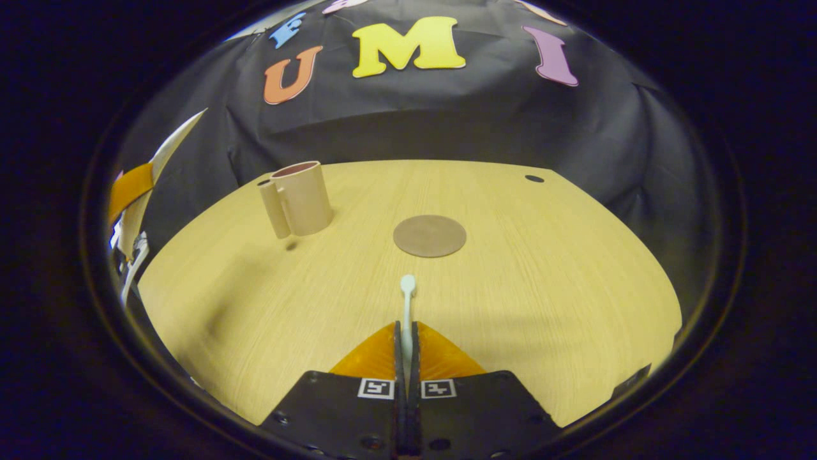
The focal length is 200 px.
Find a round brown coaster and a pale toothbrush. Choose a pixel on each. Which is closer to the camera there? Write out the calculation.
Round brown coaster: pixel (429, 235), depth ≈ 25.5 cm
Pale toothbrush: pixel (407, 300), depth ≈ 16.3 cm
Compare the depths: 16.3 < 25.5
Answer: pale toothbrush
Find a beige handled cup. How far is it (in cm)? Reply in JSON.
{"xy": [299, 198], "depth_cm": 23.3}
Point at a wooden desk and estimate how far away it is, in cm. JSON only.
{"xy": [542, 287], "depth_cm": 16.8}
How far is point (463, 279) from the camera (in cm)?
19.0
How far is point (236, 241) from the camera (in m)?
0.262
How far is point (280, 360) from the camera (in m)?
0.111
